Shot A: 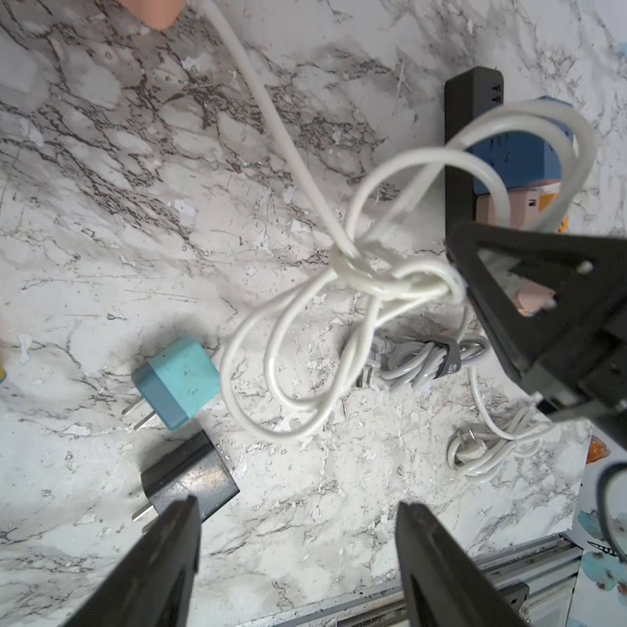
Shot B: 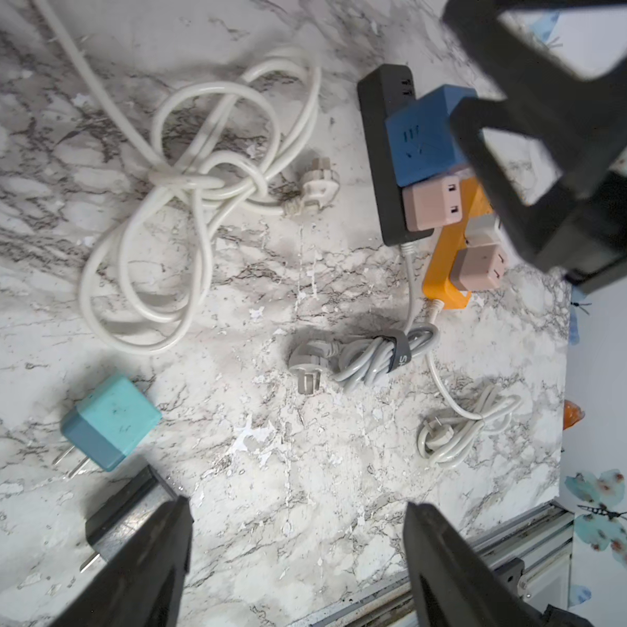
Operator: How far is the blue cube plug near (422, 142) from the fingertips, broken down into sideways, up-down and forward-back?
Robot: 4.4 in to the right / 3.1 in up / 11.0 in forward
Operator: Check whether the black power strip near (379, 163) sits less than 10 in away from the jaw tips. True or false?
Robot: False
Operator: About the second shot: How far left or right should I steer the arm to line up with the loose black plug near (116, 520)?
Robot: 4.6 in to the left
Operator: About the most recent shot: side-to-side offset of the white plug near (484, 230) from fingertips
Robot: 8.3 in to the right
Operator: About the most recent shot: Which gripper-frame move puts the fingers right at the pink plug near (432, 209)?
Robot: 5.0 in to the right / 1.0 in up / 10.7 in forward
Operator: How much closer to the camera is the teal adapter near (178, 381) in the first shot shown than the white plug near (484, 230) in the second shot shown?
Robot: 6.5 in
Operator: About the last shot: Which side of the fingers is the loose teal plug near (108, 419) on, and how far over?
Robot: 4.6 in to the left
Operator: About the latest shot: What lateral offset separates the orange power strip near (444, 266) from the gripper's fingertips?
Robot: 6.8 in to the right
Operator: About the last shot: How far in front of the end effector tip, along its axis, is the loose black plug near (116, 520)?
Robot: About 3.4 in
